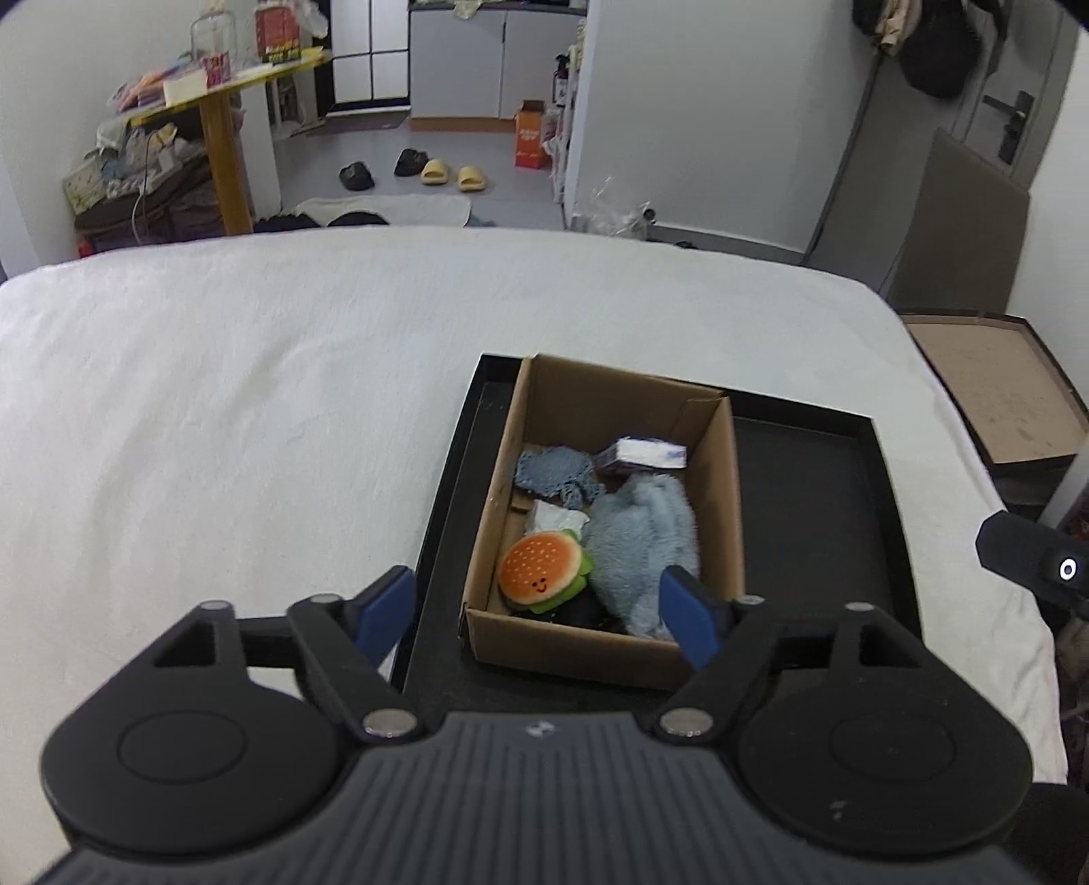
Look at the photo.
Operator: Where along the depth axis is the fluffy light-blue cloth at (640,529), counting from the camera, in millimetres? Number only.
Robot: 298
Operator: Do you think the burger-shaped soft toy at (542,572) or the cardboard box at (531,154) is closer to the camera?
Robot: burger-shaped soft toy
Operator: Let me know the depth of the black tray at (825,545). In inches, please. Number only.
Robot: 15.4
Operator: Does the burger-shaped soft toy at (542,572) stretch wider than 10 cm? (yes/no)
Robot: no
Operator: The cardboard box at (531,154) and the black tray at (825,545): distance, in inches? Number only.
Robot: 79.6
